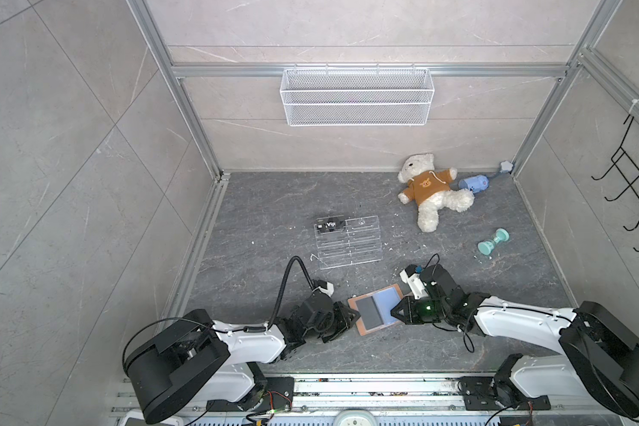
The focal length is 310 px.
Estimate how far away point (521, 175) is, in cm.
125.9
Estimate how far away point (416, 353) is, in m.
0.813
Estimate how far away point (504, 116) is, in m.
1.084
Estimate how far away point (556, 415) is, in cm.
72.8
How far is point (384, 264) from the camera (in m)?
0.976
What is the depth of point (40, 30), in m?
0.567
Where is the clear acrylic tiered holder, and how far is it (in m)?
(348, 240), 0.969 m
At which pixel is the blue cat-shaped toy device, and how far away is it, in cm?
(477, 184), 113.8 cm
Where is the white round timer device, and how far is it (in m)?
(350, 423), 0.693 m
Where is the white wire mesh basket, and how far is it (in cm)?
(391, 100), 95.6 cm
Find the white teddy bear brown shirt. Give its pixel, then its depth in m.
(430, 189), 1.065 m
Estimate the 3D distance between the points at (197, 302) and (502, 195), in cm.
108.5
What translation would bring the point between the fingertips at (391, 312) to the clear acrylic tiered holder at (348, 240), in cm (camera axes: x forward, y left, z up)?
11.3, 12.0, 18.2
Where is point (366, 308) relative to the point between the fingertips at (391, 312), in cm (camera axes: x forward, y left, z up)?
2.3, 6.8, 0.2
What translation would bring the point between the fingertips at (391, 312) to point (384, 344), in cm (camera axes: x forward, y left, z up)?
-2.5, 2.1, -7.4
